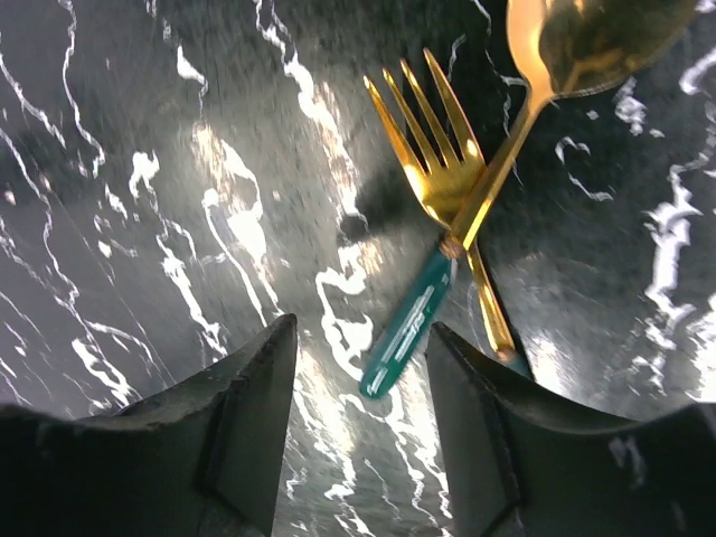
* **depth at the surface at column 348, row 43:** 127 millimeters
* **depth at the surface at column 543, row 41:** 111 millimeters
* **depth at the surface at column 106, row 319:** 233 millimeters
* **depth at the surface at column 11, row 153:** 186 millimeters
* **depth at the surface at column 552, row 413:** 72 millimeters
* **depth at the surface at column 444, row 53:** 122 millimeters
